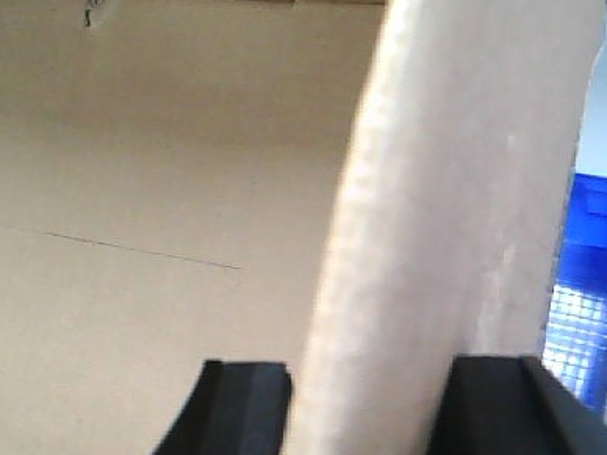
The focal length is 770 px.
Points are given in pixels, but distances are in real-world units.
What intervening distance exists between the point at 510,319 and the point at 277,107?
220mm

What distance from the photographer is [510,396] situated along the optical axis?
0.098 metres

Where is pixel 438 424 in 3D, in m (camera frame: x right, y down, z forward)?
(0.018, 0.027, 0.104)

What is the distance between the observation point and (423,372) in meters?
0.095

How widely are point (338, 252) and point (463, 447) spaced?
0.029 m

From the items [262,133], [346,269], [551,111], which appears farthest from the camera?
[262,133]

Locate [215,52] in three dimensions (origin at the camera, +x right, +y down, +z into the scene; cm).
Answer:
(-4.3, -8.5, 37.3)

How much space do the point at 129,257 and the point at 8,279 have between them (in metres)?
0.072

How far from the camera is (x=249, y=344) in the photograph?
0.341 meters

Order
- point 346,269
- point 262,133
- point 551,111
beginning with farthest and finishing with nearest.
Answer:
point 262,133 > point 551,111 > point 346,269

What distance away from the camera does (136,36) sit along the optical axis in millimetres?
393

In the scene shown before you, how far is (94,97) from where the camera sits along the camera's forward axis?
39.7 cm

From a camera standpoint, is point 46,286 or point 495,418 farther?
point 46,286

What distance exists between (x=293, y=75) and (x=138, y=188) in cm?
9.5

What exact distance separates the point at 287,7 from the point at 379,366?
0.985 feet

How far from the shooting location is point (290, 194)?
0.349m

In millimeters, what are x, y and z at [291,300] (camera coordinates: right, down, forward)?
(-5, 32, 340)

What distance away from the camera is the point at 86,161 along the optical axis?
394 millimetres

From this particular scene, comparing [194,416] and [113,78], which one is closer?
[194,416]

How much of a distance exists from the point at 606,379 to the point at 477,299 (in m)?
0.481

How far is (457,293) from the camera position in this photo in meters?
0.107

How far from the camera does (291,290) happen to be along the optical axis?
0.341 metres

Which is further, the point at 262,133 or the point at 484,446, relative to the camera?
the point at 262,133
